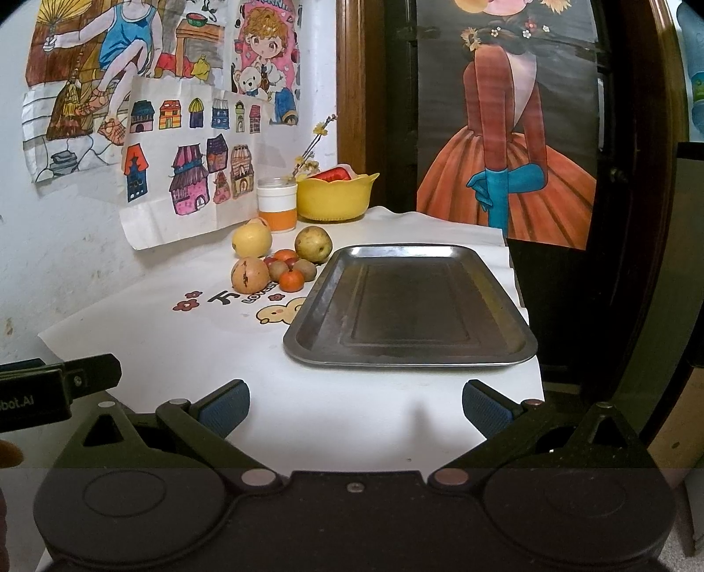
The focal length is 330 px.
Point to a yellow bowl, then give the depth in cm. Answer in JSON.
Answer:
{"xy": [336, 198], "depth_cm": 65.0}

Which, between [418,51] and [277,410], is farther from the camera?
[418,51]

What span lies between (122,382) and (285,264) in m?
0.240

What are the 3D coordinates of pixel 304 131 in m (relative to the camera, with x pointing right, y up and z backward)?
(-0.129, 0.438, -0.751)

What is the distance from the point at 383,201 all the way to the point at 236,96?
59.4 cm

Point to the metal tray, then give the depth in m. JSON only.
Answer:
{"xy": [409, 352], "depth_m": 0.257}

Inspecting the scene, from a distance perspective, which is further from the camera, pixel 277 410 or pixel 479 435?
pixel 277 410

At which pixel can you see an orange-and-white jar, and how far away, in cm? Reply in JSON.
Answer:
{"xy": [277, 202], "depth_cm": 60.3}

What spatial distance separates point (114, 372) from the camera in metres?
0.139

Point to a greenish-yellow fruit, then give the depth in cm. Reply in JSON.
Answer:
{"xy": [313, 244], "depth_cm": 43.4}

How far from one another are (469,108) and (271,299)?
2.835 feet

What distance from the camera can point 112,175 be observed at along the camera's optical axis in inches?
12.61

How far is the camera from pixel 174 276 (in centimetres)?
42.1

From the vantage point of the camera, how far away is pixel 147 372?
224 millimetres

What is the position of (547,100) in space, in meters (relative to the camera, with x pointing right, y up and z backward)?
(0.581, 0.613, -0.728)

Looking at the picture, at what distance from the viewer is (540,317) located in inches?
40.50

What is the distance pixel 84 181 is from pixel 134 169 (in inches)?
3.22

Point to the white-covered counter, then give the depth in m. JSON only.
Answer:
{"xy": [176, 352], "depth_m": 0.254}

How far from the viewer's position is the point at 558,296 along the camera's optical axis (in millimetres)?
978

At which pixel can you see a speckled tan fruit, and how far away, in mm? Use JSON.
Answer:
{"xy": [250, 275], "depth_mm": 353}

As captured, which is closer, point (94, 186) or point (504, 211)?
point (94, 186)

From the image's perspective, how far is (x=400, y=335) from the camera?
28.4 cm

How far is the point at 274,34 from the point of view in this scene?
1.728 ft
